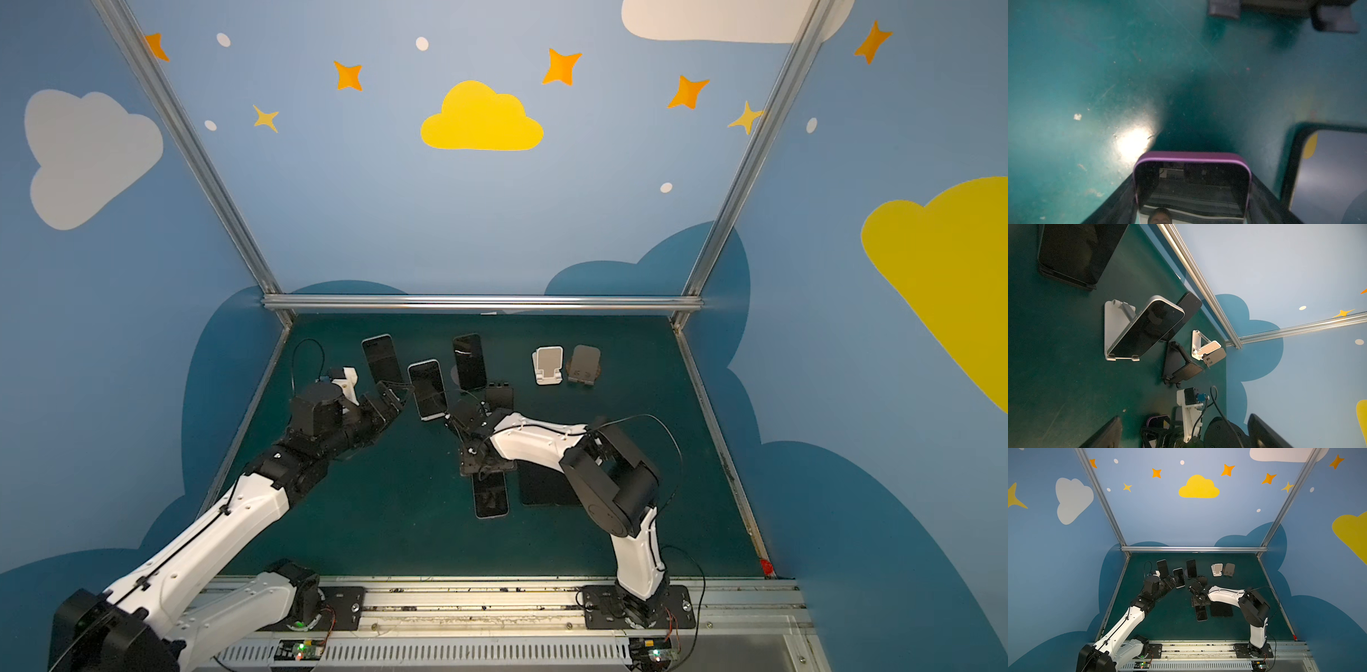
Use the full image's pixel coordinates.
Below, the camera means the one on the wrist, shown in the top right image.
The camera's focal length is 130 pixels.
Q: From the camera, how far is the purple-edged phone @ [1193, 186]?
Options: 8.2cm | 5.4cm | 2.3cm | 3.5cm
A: 8.2cm
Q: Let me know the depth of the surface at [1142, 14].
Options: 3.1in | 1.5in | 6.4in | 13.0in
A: 3.1in
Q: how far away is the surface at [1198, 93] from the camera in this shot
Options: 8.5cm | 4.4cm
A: 8.5cm
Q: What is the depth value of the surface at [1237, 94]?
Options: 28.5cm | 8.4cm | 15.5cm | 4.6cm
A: 8.4cm
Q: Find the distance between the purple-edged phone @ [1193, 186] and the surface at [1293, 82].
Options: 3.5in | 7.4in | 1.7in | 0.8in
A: 3.5in
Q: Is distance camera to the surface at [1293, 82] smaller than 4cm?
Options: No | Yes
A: No
